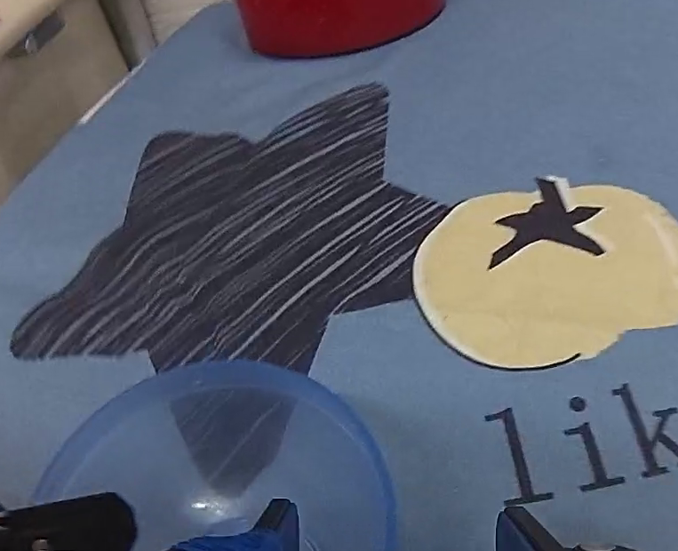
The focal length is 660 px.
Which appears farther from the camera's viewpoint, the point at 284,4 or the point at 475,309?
the point at 284,4

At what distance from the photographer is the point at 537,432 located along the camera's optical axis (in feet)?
0.625

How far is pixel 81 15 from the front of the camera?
536 mm

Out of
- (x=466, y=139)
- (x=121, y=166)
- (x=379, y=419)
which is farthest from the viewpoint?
(x=121, y=166)

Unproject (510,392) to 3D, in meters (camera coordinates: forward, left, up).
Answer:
(0.203, -0.054, -0.037)

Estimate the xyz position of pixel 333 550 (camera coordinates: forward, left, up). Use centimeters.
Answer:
(16.5, 0.2, -7.2)

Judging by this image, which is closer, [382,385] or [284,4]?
[382,385]

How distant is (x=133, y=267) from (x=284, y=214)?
7.2 centimetres

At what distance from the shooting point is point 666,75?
0.313m

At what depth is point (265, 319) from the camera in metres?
0.249

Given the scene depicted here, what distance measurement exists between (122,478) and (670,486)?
159mm

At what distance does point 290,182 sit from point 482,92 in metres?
0.111

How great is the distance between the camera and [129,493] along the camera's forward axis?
17.8 cm

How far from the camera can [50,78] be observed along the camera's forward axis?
0.524m

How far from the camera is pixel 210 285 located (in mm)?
269

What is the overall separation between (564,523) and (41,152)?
1.701 feet

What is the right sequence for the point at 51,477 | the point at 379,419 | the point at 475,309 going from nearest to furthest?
1. the point at 51,477
2. the point at 379,419
3. the point at 475,309

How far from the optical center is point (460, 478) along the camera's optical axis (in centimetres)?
18.6

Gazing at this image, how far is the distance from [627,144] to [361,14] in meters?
0.185

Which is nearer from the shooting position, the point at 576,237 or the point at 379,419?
the point at 379,419

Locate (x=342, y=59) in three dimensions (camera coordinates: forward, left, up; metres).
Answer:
(0.387, 0.000, 0.131)

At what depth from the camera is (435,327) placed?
0.228 m

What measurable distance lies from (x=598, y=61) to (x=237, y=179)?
20.3 centimetres
